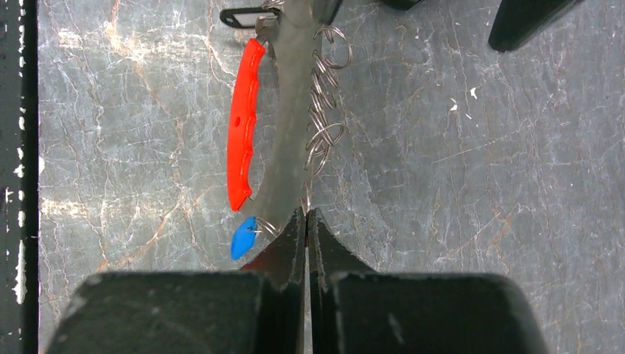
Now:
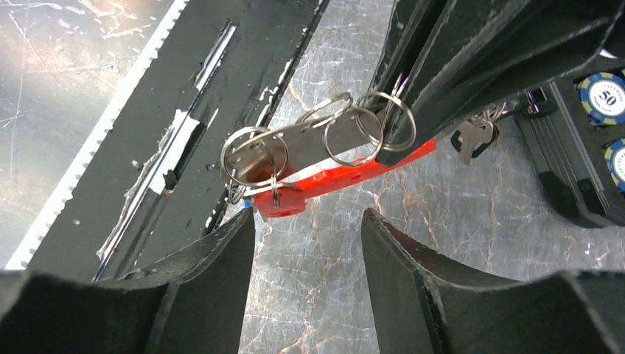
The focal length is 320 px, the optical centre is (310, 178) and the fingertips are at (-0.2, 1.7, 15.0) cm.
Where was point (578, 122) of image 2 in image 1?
out of view
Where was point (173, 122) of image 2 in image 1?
out of view
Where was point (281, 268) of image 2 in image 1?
[132, 144]
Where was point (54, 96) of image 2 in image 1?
out of view
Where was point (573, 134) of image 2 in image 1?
out of view
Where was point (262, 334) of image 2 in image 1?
[139, 211]
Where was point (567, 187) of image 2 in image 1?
out of view
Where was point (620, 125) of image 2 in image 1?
out of view
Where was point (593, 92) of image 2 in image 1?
out of view
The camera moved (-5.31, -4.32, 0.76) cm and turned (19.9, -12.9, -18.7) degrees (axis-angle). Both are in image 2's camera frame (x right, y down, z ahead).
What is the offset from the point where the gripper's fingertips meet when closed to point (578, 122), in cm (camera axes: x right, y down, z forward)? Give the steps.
In image 1: out of view, so can't triangulate
Depth by eye ≈ 22.2 cm
Right of the camera ≈ 18.9 cm
Down from the camera ≈ -3.9 cm
From the fingertips = (right, down, depth) - fingertips = (18.9, -3.9, 22.2) - (-0.2, 1.7, 15.0) = (19.1, -5.6, 7.2) cm
Between the fingers? no
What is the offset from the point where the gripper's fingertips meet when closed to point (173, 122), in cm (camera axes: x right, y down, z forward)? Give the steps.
In image 1: out of view, so can't triangulate
Depth by eye ≈ 27.1 cm
Right of the camera = (x - centre x) · depth / focal length = (173 - 310) · 27.1 / 320 = -11.6 cm
Down from the camera = (y - centre y) · depth / focal length = (122 - 178) · 27.1 / 320 = -4.7 cm
From the fingertips = (right, down, depth) - fingertips = (-11.6, -4.7, 27.1) - (-0.2, 1.7, 15.0) = (-11.4, -6.4, 12.1) cm
Between the fingers? no
